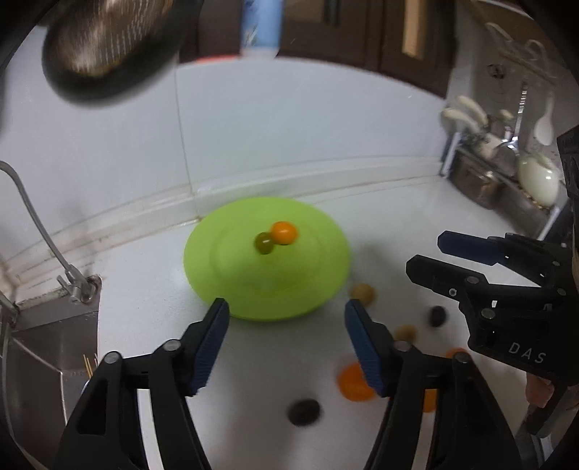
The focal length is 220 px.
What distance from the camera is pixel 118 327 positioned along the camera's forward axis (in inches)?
7.92

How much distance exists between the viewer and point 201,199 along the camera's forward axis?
0.329 meters

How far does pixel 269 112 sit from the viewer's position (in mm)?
290

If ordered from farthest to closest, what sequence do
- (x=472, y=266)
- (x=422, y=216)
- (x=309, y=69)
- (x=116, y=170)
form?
1. (x=422, y=216)
2. (x=472, y=266)
3. (x=309, y=69)
4. (x=116, y=170)

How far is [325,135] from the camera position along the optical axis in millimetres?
357

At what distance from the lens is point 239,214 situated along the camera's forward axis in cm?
33.9

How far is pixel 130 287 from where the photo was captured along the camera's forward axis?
245mm

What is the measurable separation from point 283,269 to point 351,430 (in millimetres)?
202

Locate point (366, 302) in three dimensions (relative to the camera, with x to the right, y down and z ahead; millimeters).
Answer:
(92, 64, 238)

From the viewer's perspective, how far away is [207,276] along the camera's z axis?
251mm

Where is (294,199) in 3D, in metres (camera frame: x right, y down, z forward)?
(0.014, -0.087, 0.403)

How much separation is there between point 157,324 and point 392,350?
242mm

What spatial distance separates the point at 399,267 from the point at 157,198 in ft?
1.258

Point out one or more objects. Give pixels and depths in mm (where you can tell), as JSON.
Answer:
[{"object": "small orange fruit", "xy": [285, 232], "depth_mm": 293}, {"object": "steel sink", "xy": [43, 347]}, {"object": "small green fruit", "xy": [264, 243], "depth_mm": 286}, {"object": "metal strainer", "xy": [109, 47]}, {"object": "lime green plate", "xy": [217, 268], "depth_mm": 269}, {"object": "utensil rack", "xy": [481, 174]}]

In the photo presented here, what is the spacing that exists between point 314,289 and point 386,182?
0.373 meters

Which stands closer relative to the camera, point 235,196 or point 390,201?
point 235,196

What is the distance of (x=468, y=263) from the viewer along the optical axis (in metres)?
0.304

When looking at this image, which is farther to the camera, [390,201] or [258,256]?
[390,201]
